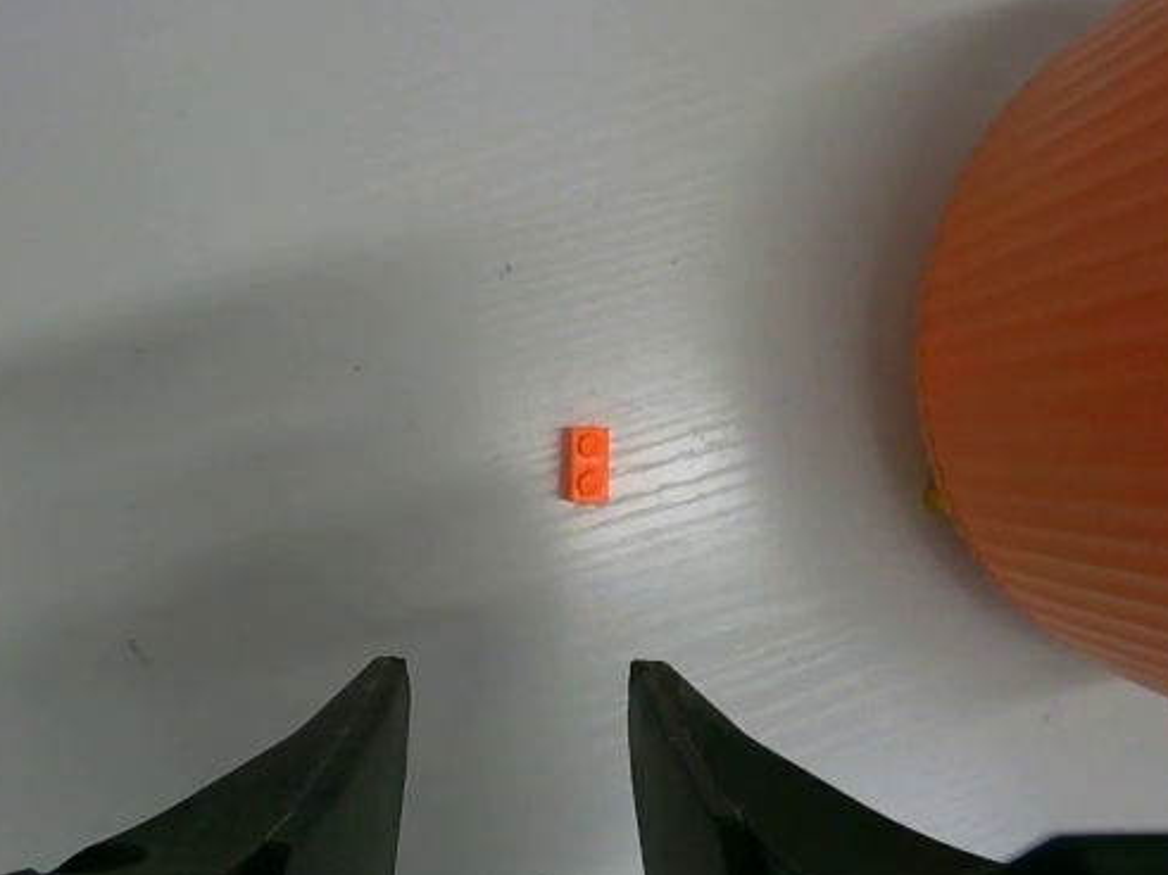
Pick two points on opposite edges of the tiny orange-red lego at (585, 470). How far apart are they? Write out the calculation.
Actual size ~ 1.7 cm
Endpoints: (585, 424), (585, 502)
Apparent size = 502 - 424 = 78 px
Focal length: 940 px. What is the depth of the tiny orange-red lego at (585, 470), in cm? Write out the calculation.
Distance = focal length * actual size / apparent size = 940 * 1.7 / 78 = 20.5 cm
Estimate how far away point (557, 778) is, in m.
0.210
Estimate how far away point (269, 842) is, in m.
0.076
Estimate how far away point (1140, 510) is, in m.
0.133
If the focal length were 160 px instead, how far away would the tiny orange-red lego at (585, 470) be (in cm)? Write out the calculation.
Distance = focal length * actual size / apparent size = 160 * 1.7 / 78 = 3.5 cm
